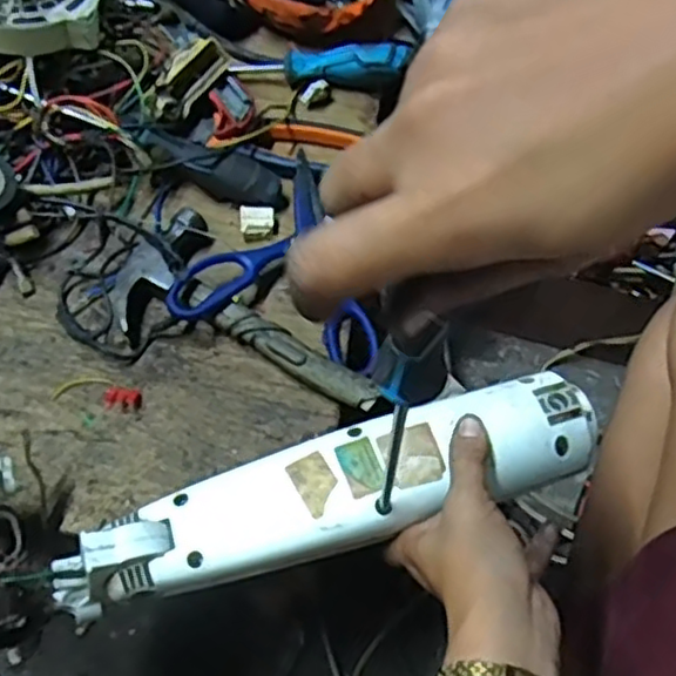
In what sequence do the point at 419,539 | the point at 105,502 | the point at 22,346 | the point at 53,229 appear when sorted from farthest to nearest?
the point at 53,229, the point at 22,346, the point at 105,502, the point at 419,539

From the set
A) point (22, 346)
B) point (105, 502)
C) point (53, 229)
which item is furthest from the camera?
point (53, 229)

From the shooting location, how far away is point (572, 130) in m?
0.185

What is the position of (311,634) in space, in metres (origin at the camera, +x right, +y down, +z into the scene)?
(-0.026, 0.286, 0.755)

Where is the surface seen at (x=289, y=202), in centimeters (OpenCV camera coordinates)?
(-3.8, -10.7, 61.5)

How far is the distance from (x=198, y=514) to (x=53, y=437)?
13.0 centimetres

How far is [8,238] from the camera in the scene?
53.3 cm

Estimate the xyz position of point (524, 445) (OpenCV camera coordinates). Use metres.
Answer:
(0.107, 0.062, 0.452)

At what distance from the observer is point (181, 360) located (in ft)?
1.760

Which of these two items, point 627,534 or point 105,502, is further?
point 627,534

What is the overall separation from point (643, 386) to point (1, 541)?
1.496ft

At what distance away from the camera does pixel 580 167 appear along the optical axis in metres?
0.187

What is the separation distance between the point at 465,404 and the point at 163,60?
39.3 cm

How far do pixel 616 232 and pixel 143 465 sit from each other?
1.222ft

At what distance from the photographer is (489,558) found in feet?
1.233

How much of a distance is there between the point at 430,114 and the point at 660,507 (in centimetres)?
43.8

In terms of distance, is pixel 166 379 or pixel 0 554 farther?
pixel 166 379

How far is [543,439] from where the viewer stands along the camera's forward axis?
451 millimetres

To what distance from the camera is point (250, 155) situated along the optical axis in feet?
2.032

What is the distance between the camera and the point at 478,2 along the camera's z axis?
0.206 meters

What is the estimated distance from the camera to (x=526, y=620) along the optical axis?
14.24 inches

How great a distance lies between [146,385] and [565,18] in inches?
15.67
